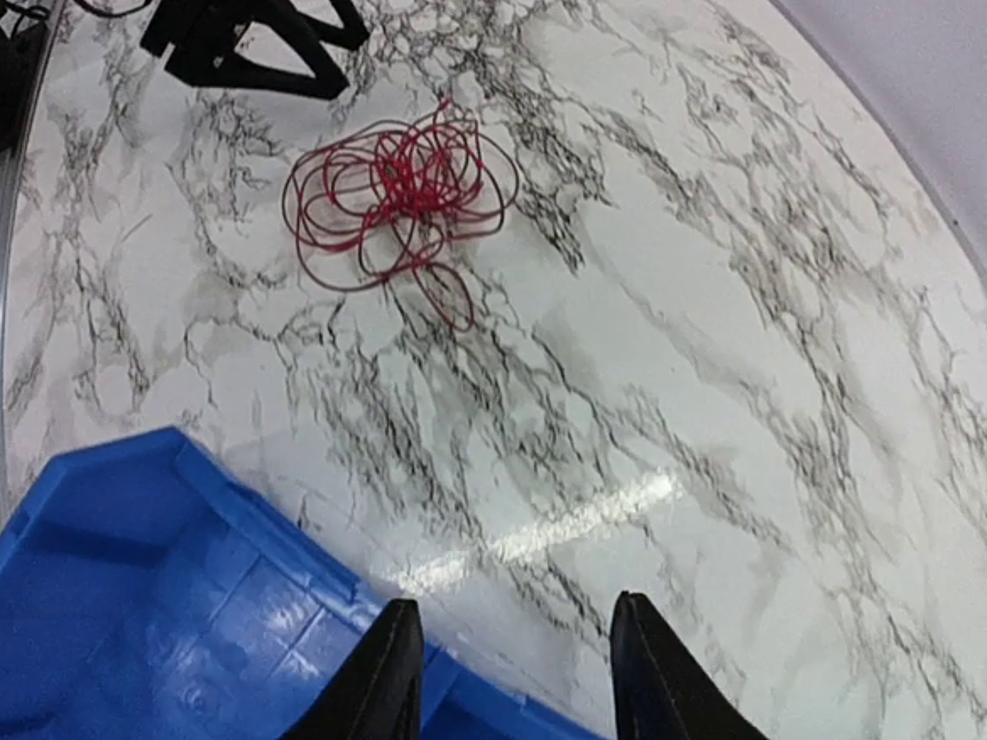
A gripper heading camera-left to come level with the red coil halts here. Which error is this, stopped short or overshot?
Stopped short
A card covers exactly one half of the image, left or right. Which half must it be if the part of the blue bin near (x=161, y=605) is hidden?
Left
